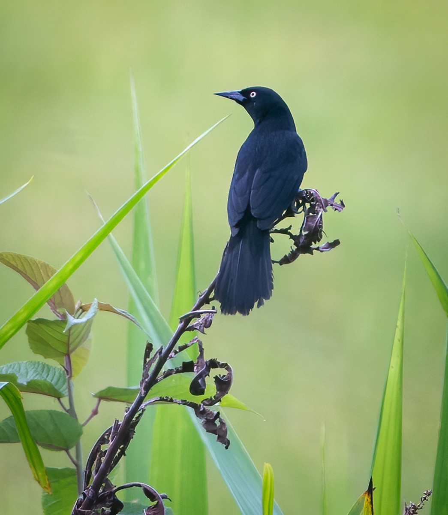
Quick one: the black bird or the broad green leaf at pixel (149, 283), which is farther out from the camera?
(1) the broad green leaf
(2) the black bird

1

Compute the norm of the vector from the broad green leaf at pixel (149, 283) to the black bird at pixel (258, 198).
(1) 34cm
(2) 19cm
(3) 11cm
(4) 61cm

2

